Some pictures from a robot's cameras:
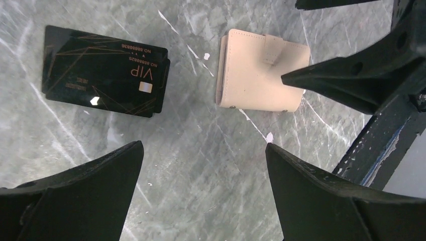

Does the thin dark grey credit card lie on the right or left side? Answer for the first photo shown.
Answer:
left
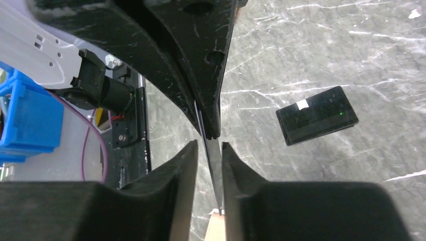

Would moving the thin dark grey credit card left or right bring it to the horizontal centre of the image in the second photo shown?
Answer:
left
